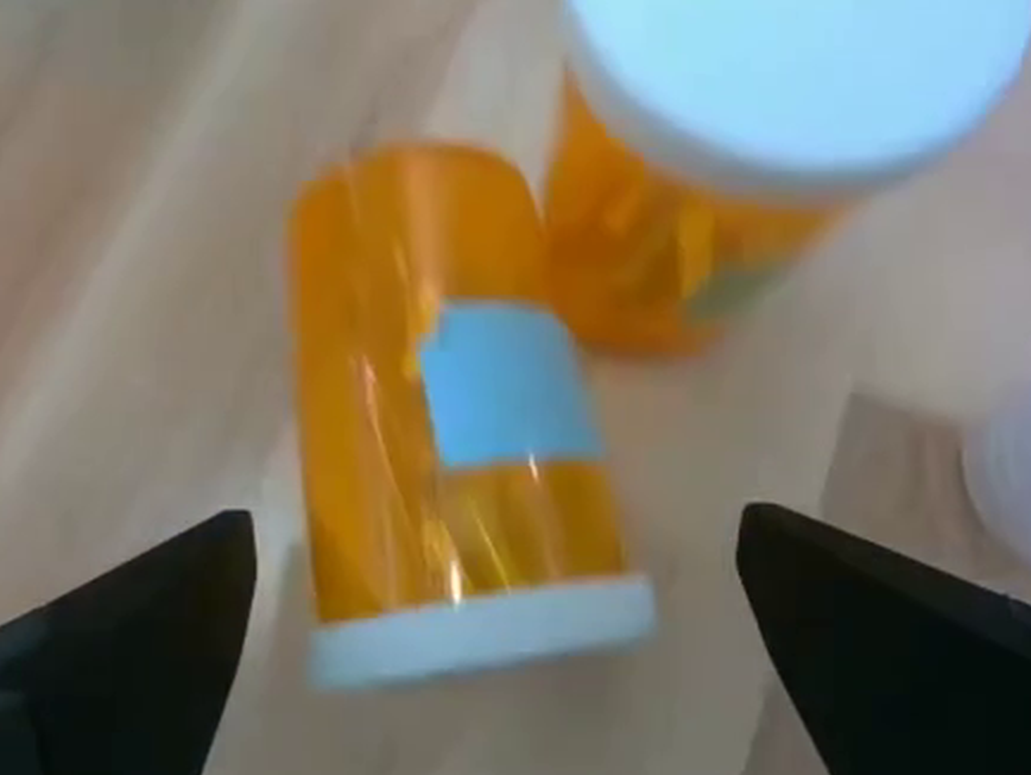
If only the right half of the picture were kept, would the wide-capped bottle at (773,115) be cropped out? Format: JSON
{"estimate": "no"}

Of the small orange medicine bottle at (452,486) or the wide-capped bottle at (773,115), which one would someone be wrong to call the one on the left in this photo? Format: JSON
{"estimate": "the wide-capped bottle"}

